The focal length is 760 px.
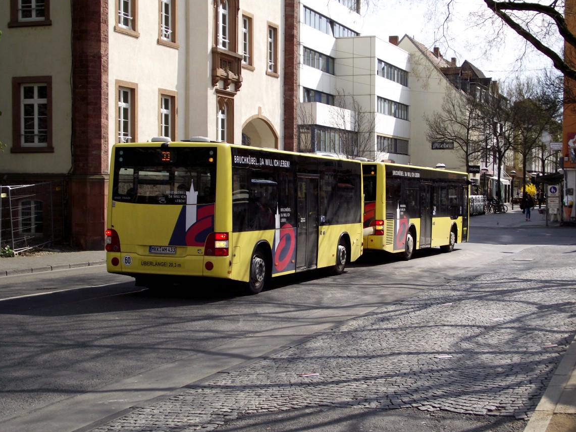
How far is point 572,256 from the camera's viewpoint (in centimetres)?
2205

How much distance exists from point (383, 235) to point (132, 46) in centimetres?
1142

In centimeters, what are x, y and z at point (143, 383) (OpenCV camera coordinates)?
(-138, 160, 724)

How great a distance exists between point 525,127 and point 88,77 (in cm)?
4818

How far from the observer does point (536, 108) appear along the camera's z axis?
42301mm

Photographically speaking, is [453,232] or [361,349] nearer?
[361,349]

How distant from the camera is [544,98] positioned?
38803 millimetres

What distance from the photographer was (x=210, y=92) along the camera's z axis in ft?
96.2

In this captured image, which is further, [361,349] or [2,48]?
[2,48]

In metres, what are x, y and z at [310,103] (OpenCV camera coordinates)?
(1.57, -7.94, 53.53)

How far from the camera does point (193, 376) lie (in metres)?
7.55

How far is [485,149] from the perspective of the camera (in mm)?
64604

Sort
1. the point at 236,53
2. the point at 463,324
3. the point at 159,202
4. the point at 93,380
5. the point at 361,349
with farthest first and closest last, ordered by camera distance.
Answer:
the point at 236,53 → the point at 159,202 → the point at 463,324 → the point at 361,349 → the point at 93,380

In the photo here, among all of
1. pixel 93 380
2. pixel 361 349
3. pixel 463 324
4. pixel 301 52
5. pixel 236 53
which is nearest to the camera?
pixel 93 380

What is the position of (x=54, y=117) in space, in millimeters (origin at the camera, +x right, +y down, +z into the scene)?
(-7534, -3181, 24453)

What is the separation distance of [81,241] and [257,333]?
593 inches

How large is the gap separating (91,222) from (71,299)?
37.3ft

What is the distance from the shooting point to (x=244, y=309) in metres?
12.0

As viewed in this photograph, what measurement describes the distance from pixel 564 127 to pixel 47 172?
118ft

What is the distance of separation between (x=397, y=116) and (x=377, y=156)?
7.80 meters

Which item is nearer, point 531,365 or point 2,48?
point 531,365

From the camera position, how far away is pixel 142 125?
26319mm

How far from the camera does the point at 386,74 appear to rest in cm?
6917
